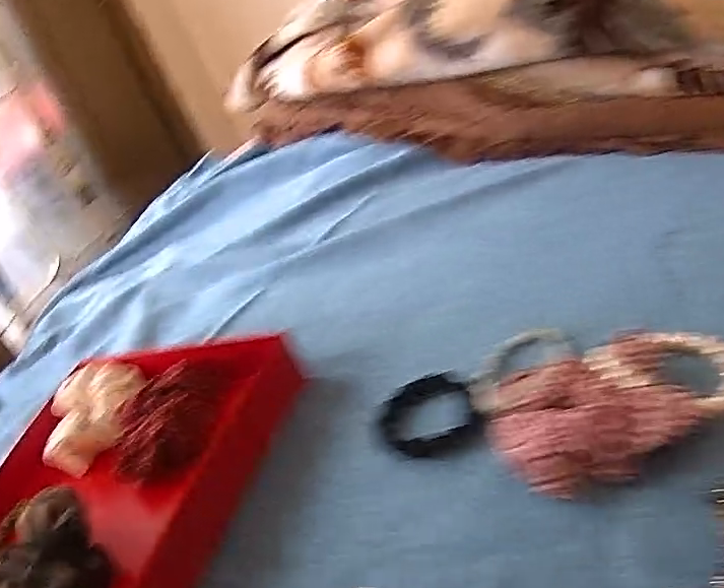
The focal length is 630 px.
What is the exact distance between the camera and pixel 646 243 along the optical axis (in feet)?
1.174

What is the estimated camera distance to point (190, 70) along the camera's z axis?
4.359 feet

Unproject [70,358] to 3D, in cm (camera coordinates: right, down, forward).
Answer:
(-32.0, 5.1, 62.4)

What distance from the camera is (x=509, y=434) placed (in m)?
0.258

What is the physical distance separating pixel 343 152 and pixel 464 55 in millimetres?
201

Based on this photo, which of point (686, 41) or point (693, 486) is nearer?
point (693, 486)

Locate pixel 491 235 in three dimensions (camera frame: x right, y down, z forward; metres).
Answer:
(0.091, -0.043, 0.442)

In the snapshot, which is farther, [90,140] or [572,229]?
[90,140]

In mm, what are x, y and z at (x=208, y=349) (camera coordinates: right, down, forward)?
(-105, 34, 415)

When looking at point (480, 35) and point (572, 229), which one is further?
point (480, 35)

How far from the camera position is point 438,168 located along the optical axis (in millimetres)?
590

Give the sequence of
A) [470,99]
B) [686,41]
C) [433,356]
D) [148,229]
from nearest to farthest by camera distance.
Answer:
[433,356], [686,41], [470,99], [148,229]

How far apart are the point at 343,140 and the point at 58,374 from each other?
39.6 cm

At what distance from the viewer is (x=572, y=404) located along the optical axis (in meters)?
0.251

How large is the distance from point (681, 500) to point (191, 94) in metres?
1.358

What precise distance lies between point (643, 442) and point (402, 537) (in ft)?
0.367

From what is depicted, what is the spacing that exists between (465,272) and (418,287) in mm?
34

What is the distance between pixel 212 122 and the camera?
1386 millimetres

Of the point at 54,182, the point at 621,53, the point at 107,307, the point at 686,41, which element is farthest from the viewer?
the point at 54,182

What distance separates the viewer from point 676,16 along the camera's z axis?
0.383m

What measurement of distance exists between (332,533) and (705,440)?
175 millimetres

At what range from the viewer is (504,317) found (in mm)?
353

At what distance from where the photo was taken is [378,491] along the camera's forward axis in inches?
11.27
